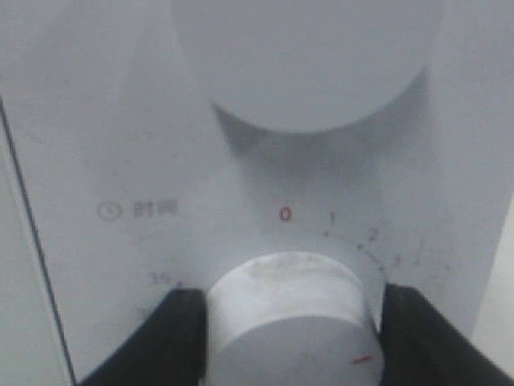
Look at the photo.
(1) Looking at this photo, what's the depth of the timer knob? Round it.
Solution: 11 centimeters
